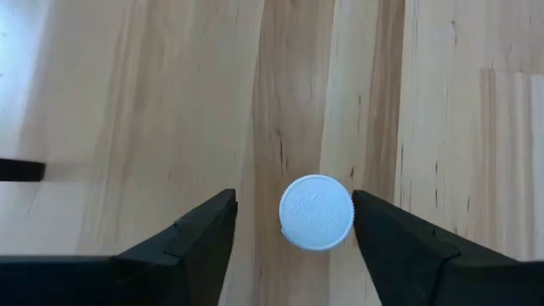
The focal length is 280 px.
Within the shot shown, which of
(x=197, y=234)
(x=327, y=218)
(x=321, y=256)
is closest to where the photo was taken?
(x=197, y=234)

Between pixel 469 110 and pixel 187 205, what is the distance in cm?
17.1

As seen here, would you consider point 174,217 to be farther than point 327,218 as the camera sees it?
Yes

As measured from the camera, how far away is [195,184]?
15.4 cm

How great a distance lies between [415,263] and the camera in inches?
2.68

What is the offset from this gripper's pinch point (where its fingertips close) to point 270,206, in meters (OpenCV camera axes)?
(-0.012, 0.009, 0.043)

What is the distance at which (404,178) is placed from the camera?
15.5 centimetres

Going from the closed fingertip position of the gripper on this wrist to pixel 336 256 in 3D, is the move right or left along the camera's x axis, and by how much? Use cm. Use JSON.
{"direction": "right", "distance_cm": 2.4}

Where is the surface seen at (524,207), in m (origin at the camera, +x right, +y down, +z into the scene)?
(0.140, 0.029, 0.152)

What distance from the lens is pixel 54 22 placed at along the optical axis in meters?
0.17

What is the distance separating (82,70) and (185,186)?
0.09 metres

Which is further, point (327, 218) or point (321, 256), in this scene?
point (321, 256)

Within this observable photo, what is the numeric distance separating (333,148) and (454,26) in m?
0.11

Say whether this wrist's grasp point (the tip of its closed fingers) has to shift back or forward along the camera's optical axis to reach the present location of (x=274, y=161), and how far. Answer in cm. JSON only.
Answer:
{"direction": "forward", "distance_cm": 4.6}

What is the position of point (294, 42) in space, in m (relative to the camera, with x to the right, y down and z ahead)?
(0.012, -0.068, 0.165)

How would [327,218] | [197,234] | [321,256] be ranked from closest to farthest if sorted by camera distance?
[197,234] → [327,218] → [321,256]

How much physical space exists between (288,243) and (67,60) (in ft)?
0.55

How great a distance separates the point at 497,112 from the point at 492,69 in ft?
0.09

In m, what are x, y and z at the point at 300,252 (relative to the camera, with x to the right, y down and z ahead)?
(0.015, 0.053, 0.150)

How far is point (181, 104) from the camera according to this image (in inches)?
6.30

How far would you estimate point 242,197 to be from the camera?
0.503 ft

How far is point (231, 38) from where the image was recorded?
0.17 m

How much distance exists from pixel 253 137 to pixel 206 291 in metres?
0.10

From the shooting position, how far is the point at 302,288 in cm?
14.7

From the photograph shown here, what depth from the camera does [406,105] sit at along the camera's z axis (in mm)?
160

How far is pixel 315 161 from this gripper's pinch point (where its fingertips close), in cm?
5.1
